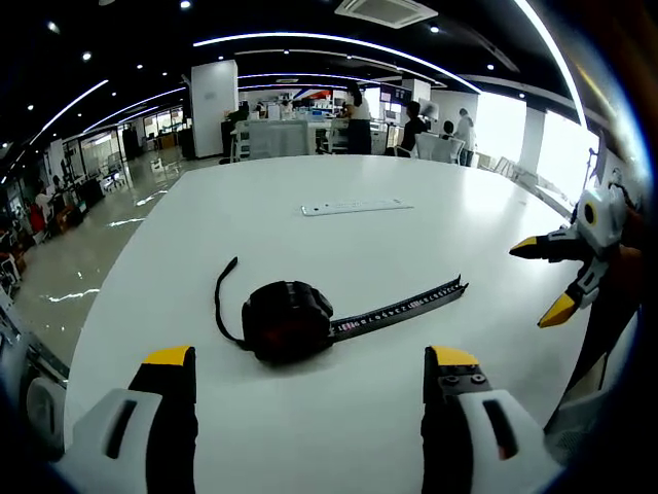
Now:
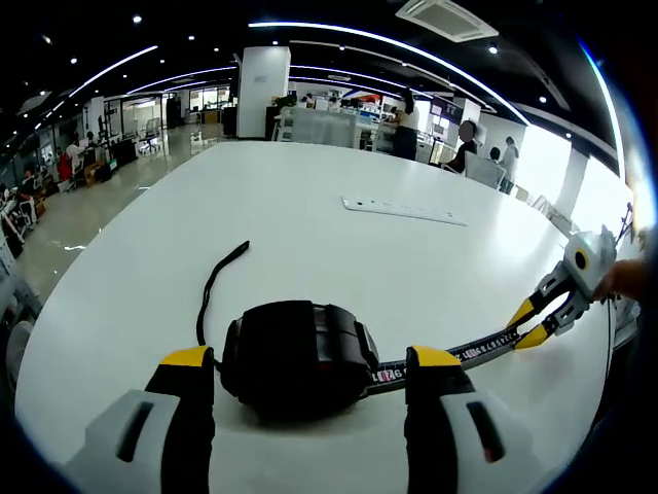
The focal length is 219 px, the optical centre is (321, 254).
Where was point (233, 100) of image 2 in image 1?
[187, 121]
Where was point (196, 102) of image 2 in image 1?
[151, 128]
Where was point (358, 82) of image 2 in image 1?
[306, 82]
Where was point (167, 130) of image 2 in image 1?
[127, 162]
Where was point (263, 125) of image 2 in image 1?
[220, 141]
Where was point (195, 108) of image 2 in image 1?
[151, 135]
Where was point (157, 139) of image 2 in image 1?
[120, 173]
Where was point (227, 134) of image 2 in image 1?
[186, 156]
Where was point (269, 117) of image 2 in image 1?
[225, 133]
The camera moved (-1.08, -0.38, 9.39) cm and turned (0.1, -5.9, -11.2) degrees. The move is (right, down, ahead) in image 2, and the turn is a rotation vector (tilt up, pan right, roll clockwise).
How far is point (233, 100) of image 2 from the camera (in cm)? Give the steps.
In image 1: (187, 121)
Lens distortion: too large to triangulate
Depth ~ 443.3 cm
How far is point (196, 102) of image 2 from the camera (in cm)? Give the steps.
In image 1: (151, 128)
Lens distortion: too large to triangulate
Depth ~ 432.8 cm
